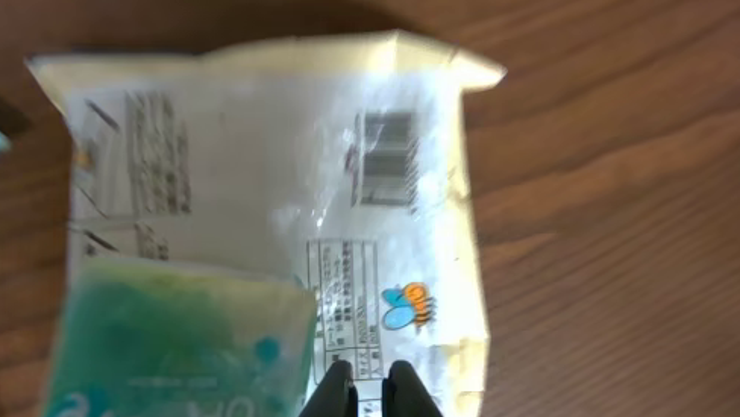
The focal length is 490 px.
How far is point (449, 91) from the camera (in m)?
0.126
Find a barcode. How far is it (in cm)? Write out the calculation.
Location: (387, 190)
Endpoints: (386, 205), (389, 113)
Span in pixels = √((389 − 386)² + (205 − 113)²) = 92 px
Real span ≈ 2.4 cm
Distance from the camera = focal length × real span ÷ span in pixels = 490 × 2.4 ÷ 92 = 12.8 cm
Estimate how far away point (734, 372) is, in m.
0.195
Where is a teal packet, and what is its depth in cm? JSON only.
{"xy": [178, 381], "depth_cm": 9.8}
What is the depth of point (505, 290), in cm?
18.2
